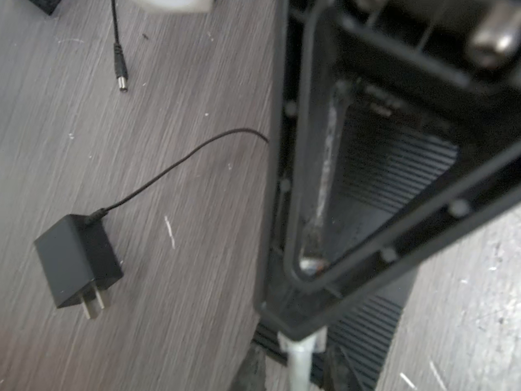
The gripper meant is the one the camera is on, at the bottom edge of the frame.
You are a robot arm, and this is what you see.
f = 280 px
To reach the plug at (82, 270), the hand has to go left.
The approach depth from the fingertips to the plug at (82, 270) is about 8.6 centimetres.
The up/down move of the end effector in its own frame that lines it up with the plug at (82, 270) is 3.0 centimetres down.
